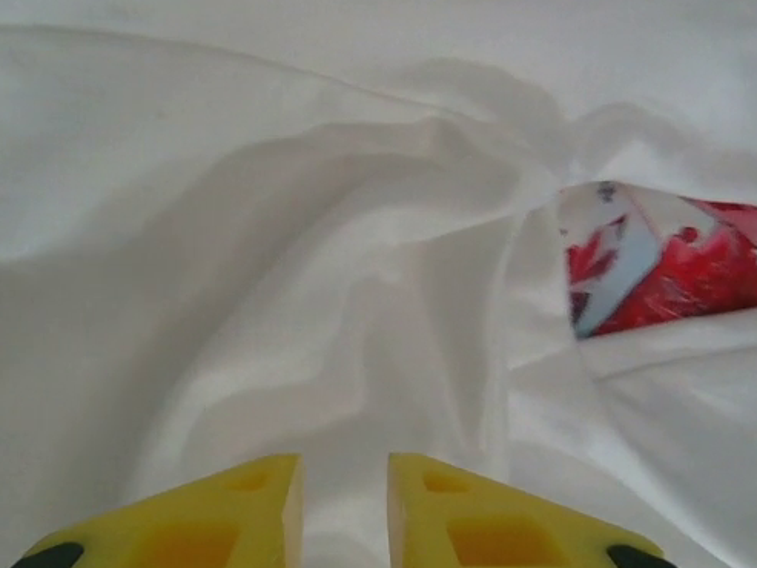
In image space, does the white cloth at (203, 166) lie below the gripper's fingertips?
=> No.
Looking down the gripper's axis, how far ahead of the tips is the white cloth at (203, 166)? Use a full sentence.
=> Only counting the approach direction, the white cloth at (203, 166) is forward of the fingertip plane by 2.9 in.
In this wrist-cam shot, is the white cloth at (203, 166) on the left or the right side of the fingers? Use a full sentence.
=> To line up with the white cloth at (203, 166), the gripper must shift left.
